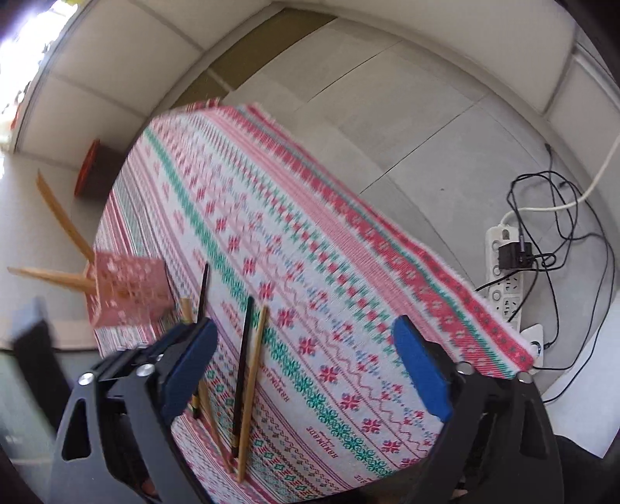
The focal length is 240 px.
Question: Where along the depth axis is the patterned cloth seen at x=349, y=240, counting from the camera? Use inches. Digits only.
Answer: 6.9

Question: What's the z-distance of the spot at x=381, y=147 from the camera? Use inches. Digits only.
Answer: 17.1

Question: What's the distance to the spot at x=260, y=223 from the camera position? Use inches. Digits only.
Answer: 8.3

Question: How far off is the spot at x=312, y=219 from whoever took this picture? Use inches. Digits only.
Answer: 7.4

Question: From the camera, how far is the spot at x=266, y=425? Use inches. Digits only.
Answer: 7.4

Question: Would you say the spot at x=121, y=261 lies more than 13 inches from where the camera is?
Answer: no

